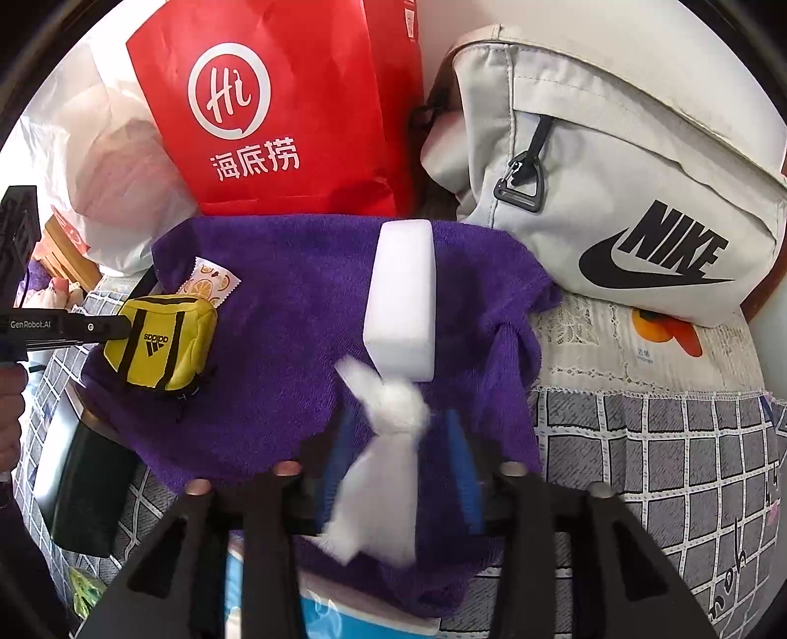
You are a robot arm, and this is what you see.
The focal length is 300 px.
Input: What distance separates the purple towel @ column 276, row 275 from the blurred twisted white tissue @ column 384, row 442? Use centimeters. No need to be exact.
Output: around 17 cm
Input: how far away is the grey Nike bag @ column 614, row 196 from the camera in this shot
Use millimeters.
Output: around 132 mm
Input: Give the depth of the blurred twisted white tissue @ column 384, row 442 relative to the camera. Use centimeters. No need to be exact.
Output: around 13 cm
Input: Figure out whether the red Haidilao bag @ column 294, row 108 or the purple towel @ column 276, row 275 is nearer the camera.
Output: the red Haidilao bag
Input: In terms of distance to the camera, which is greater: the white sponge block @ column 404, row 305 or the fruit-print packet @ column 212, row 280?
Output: the fruit-print packet
